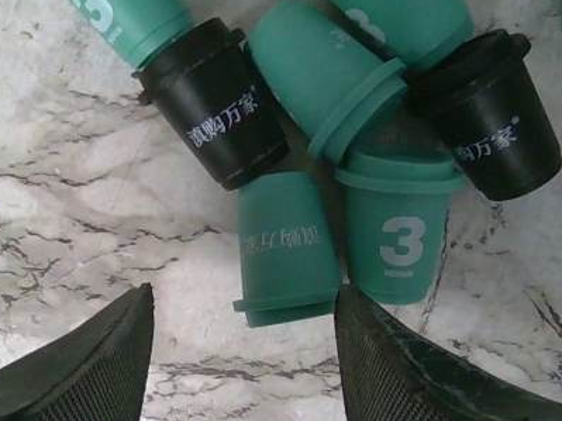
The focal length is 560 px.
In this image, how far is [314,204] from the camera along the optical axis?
162 millimetres

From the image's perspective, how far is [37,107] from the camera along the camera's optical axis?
18.4cm

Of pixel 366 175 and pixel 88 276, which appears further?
pixel 88 276

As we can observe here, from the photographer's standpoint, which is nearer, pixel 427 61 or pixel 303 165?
pixel 427 61

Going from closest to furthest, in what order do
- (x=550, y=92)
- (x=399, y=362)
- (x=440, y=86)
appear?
(x=399, y=362) < (x=440, y=86) < (x=550, y=92)

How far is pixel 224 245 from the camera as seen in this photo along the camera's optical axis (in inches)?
7.33

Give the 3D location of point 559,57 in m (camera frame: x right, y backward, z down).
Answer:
(0.088, -0.180, -0.048)

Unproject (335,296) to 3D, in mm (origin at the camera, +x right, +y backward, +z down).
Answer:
(16, -158, 25)

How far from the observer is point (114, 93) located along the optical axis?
0.184 meters

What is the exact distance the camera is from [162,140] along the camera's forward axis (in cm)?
18.4

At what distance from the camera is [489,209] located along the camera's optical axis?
0.184m

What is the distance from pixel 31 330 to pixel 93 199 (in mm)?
52

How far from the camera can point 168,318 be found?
188 mm

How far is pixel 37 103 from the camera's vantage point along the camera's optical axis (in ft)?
0.605

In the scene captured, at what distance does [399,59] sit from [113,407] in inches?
4.42

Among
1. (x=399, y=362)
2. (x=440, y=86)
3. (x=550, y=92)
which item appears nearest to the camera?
(x=399, y=362)

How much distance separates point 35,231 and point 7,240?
11 mm

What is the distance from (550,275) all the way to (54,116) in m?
0.173

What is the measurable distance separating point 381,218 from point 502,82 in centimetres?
4.7

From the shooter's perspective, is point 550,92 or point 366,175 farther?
point 550,92

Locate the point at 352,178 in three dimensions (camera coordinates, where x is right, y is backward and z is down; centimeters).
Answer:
(2.0, -15.5, -0.9)

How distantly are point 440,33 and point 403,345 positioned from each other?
9.4 centimetres

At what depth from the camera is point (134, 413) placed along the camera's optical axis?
121 mm
